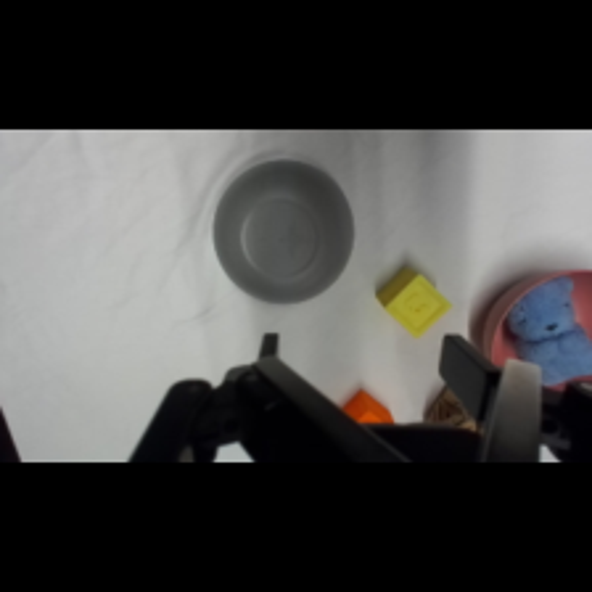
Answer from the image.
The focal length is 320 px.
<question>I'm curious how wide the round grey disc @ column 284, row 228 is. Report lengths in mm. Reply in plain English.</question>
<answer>About 157 millimetres across.</answer>
